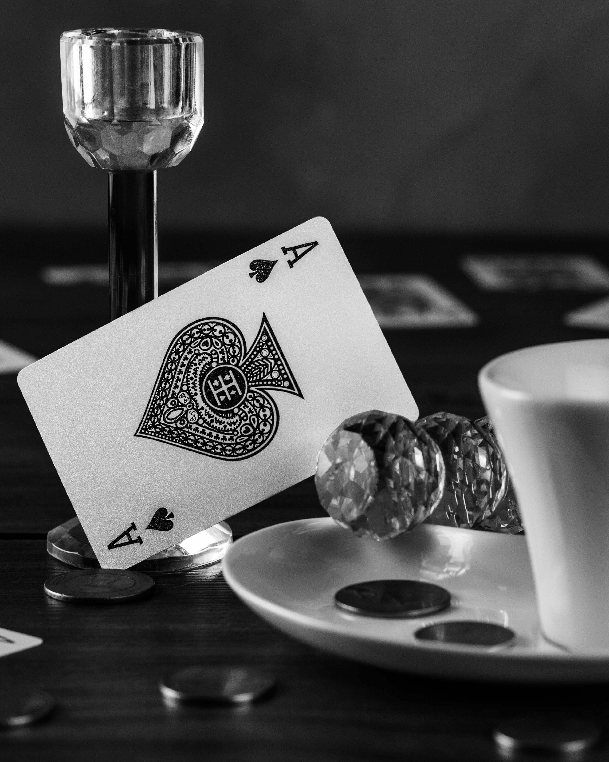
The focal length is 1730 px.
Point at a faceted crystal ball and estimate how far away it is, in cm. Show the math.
Position in the image: (379, 475)
Edges: (318, 465), (443, 485)
Apparent size = √((443 − 318)² + (485 − 465)²) = 127 px
Real size ≈ 2.8 cm
Depth = focal length × real size / apparent size = 1730 × 2.8 / 127 = 38.1 cm
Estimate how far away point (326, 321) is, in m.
0.427
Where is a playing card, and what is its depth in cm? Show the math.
Position in the image: (213, 395)
Edges: (67, 486), (362, 297)
Apparent size = √((362 − 67)² + (486 − 297)²) = 350 px
Real size ≈ 8.4 cm
Depth = focal length × real size / apparent size = 1730 × 8.4 / 350 = 41.5 cm
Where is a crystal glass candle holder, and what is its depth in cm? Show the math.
Position in the image: (131, 150)
Edges: (131, 32), (146, 565)
Apparent size = √((146 − 131)² + (565 − 32)²) = 533 px
Real size ≈ 13.0 cm
Depth = focal length × real size / apparent size = 1730 × 13.0 / 533 = 42.2 cm
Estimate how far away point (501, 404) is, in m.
0.325
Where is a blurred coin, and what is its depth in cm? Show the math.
Position in the image: (392, 597)
Edges: (334, 597), (450, 599)
Apparent size = √((450 − 334)² + (599 − 597)²) = 116 px
Real size ≈ 2.5 cm
Depth = focal length × real size / apparent size = 1730 × 2.5 / 116 = 37.3 cm
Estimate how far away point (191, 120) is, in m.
0.429
